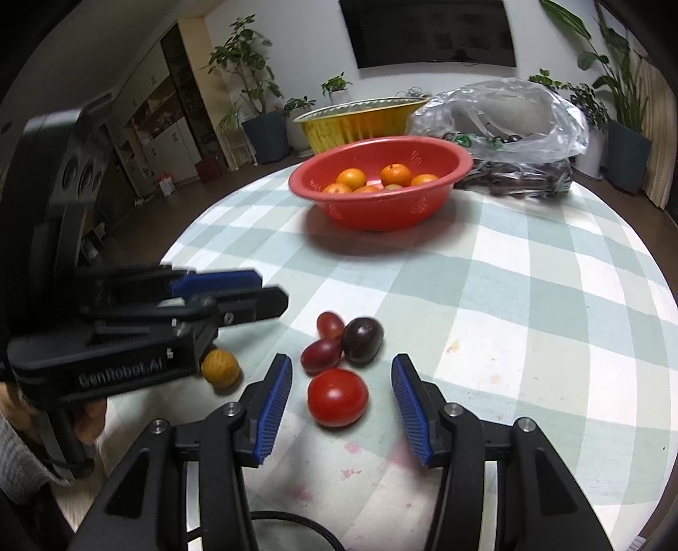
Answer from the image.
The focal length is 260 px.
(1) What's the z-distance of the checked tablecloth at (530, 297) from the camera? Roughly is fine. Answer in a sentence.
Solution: Looking through the camera, the checked tablecloth at (530, 297) is about 0.16m away.
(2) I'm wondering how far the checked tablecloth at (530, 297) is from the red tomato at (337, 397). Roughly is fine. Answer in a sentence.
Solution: Between the red tomato at (337, 397) and the checked tablecloth at (530, 297), the distance is 0.15m.
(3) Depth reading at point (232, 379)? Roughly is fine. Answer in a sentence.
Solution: Point (232, 379) has a depth from the camera of 0.16m.
